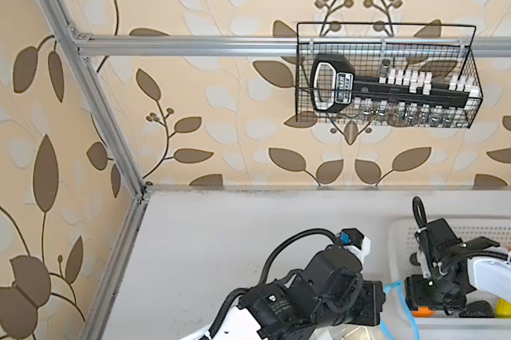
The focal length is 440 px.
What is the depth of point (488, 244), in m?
0.706
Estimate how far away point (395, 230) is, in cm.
102.3
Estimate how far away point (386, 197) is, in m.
1.239
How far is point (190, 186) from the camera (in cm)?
127.2
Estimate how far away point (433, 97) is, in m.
0.829
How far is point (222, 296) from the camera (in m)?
0.530
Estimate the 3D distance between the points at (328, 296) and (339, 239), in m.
0.120
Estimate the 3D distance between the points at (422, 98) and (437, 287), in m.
0.358
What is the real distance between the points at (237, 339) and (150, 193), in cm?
87.0
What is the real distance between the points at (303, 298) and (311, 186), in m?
0.722
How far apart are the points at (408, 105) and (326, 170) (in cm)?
38.2
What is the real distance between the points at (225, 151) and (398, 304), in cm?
61.9
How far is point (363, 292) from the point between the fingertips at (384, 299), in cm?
10.5
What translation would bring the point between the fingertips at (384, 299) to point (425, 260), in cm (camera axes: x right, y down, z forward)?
8.2, -6.4, 4.9
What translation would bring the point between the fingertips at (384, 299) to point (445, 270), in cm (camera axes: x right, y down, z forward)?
9.1, -5.3, -4.8
